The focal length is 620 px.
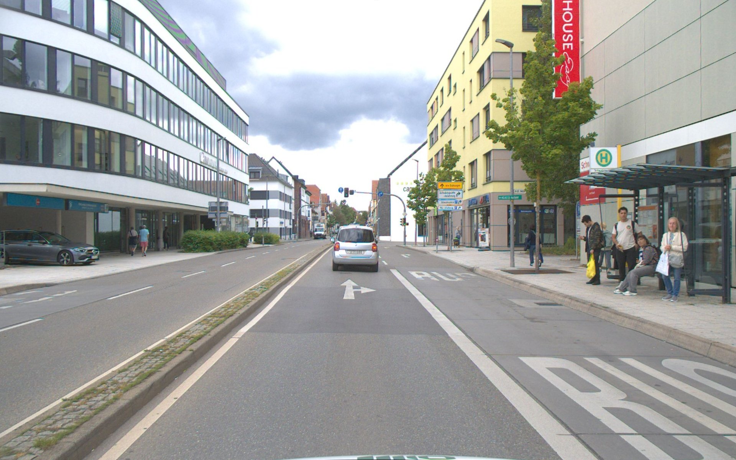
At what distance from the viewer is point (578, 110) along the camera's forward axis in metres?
18.7

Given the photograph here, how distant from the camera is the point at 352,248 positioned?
21284 millimetres

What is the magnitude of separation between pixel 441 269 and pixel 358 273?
4233 millimetres

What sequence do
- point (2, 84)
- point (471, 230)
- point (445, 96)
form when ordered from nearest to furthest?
point (2, 84)
point (471, 230)
point (445, 96)

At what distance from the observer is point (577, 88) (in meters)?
19.0

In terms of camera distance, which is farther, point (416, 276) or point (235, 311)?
point (416, 276)

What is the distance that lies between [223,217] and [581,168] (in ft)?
98.8

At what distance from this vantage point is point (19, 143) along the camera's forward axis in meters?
35.6

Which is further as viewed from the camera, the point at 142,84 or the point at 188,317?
the point at 142,84

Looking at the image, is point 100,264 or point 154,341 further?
point 100,264

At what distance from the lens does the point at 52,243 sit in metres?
26.4

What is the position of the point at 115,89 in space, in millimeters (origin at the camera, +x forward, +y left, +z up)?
(41685, 17415, 8775)

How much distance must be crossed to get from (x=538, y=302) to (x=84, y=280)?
1485 centimetres

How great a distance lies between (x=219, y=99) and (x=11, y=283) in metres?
46.4

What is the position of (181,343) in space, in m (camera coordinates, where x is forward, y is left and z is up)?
(7.46, 2.32, -1.35)

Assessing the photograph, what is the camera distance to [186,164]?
50.4 meters

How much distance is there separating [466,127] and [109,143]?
2569cm

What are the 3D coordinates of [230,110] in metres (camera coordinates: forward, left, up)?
(68.79, 15.94, 12.21)

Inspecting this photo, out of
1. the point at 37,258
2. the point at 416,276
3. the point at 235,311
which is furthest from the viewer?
the point at 37,258

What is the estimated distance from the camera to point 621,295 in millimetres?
12974

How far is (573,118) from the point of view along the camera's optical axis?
18905 mm

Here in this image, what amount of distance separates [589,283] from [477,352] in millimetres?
8828

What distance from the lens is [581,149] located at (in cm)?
1974
